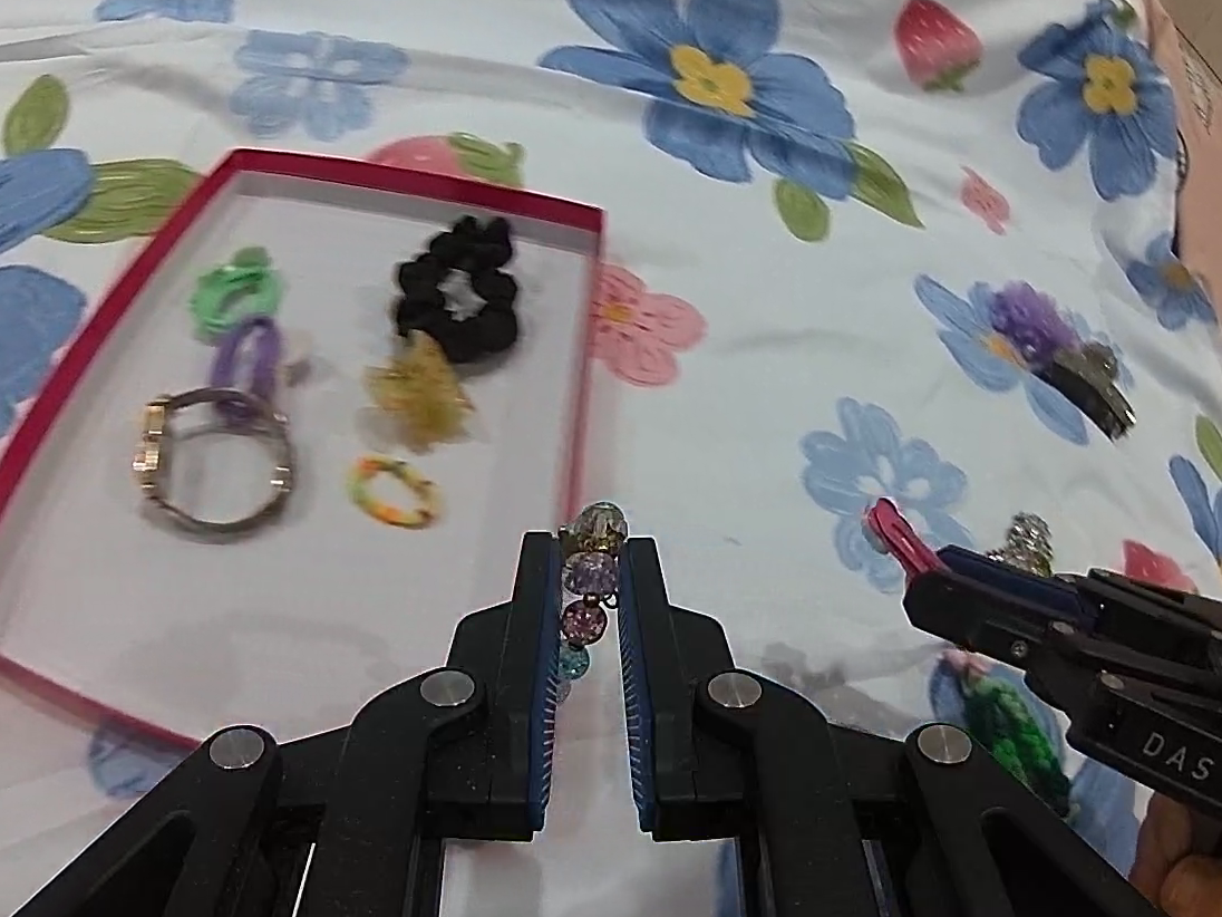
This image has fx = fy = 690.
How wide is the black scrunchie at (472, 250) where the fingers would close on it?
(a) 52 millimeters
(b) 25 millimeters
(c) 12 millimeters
(a) 52 millimeters
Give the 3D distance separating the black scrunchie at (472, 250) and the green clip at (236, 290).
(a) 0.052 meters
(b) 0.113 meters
(b) 0.113 meters
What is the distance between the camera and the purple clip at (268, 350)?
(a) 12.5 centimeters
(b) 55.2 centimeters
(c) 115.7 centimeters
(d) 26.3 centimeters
(d) 26.3 centimeters
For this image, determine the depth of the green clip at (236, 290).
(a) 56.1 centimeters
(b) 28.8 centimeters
(b) 28.8 centimeters
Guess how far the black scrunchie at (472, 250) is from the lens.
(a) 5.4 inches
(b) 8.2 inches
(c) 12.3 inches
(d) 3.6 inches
(c) 12.3 inches
